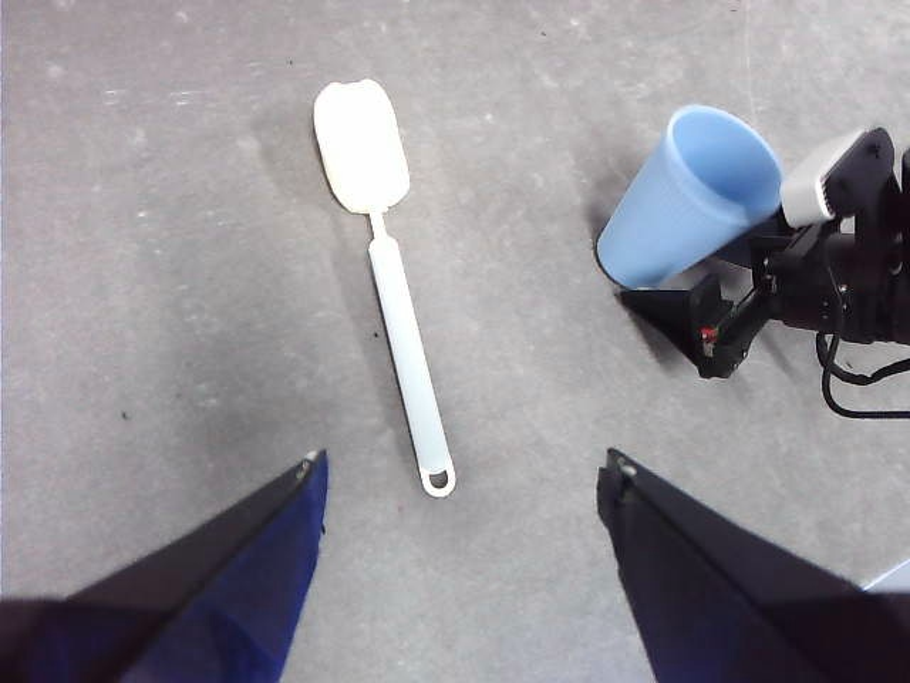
How far ahead, along the approach direction, is the blue cup from the gripper fingers (mm)? Format: JSON

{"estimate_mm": 253}

Determine whether the gripper is lined up with the handle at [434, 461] to a tolerance of 50 mm. Format: JSON

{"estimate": false}

Sideways adjustment for the blue cup (mm)? Format: JSON Use signs: + is left.

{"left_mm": -138}

Forward gap along the gripper's axis between gripper tips and the handle (mm)? Format: JSON

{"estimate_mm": 209}

Report the blue cup's offset above or below the gripper's aim line in the gripper's frame. [mm] Format: JSON Positive means down.

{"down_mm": -18}

